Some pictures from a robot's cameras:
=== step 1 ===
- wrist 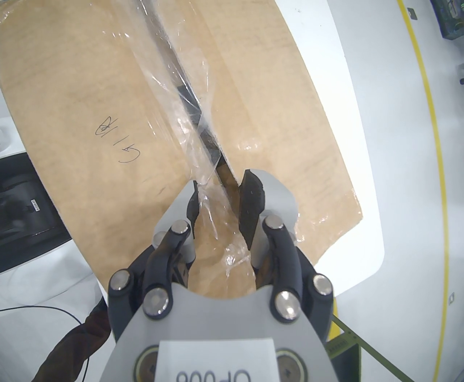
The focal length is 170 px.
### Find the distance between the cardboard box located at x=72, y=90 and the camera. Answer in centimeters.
About 12.0 centimeters.

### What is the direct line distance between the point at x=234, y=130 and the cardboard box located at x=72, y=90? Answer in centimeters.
They're about 12.2 centimeters apart.

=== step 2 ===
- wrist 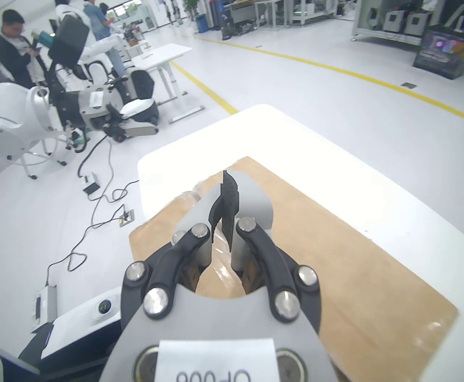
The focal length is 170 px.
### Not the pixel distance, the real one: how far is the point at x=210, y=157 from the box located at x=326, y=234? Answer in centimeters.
roughly 45.7 centimeters

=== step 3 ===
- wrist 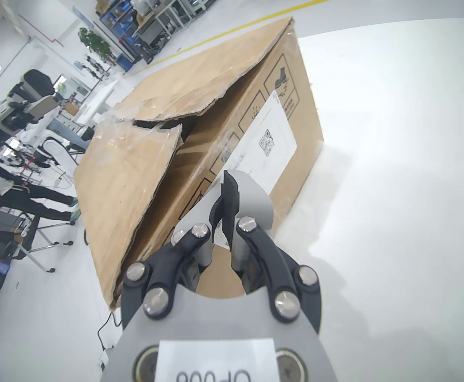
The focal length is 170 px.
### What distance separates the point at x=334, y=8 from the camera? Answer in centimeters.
130.2 centimeters.

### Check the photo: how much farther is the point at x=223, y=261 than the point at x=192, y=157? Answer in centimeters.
It's 2.0 centimeters farther away.

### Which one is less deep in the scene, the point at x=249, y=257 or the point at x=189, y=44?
The point at x=249, y=257 is closer.

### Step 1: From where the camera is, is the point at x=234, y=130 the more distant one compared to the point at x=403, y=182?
No.

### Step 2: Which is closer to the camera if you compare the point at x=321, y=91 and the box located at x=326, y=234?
The nearer one is the box located at x=326, y=234.

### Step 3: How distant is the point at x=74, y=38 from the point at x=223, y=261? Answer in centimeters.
Looks like 805.5 centimeters.

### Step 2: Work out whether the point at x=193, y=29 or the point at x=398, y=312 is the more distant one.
The point at x=193, y=29.

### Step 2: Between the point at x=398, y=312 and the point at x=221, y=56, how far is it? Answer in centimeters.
Roughly 427.2 centimeters.

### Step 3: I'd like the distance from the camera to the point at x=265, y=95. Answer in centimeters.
Maybe 14.4 centimeters.

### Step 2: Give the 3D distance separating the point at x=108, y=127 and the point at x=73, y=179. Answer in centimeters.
I'd say 208.6 centimeters.

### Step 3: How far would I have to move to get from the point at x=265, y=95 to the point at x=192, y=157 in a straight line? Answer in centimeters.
Straight line: 8.3 centimeters.

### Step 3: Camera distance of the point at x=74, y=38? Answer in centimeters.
It's 486.3 centimeters away.

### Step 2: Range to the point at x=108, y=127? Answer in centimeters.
Maybe 26.7 centimeters.

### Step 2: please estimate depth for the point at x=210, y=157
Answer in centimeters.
Roughly 59.4 centimeters.

